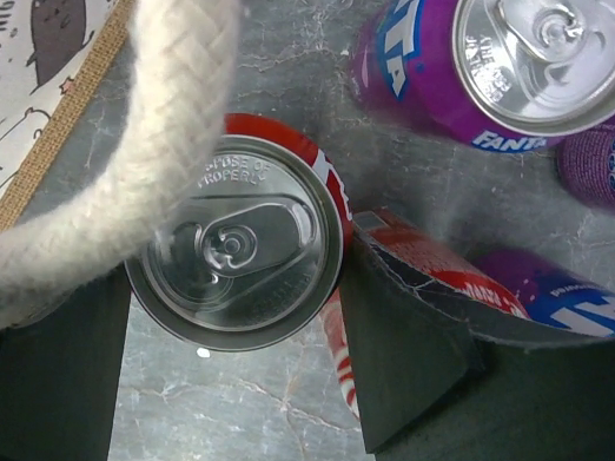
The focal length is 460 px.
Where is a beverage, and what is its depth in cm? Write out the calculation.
Location: (240, 268)
Endpoints: (187, 339), (318, 149)
Span in the image = sqrt((318 - 187)**2 + (339 - 149)**2) = 231 px
Physical span ~ 6.0 cm
Depth = focal length * physical span / span in the image = 460 * 6.0 / 231 = 11.9 cm
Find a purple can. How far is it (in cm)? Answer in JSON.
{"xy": [493, 56], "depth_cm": 11.9}
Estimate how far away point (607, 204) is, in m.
0.202
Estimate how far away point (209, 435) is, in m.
0.266
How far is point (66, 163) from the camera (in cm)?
24.2
